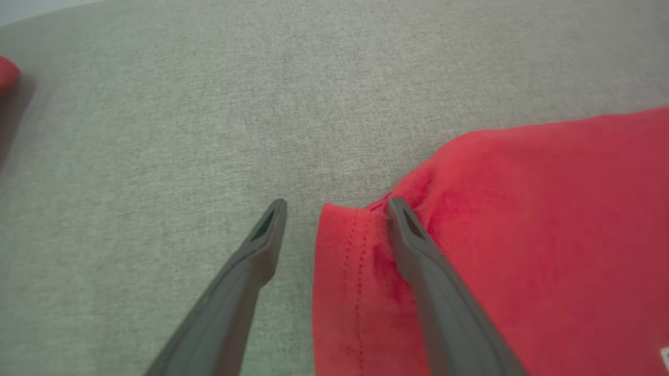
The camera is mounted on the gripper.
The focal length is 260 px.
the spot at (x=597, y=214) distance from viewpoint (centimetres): 11.7
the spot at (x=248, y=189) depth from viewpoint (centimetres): 12.1
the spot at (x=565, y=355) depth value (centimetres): 10.0
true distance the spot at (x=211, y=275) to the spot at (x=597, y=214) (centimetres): 18.2
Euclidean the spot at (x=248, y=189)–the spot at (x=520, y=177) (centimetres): 13.2
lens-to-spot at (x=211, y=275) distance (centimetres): 10.9
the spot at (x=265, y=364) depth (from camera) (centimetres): 9.9
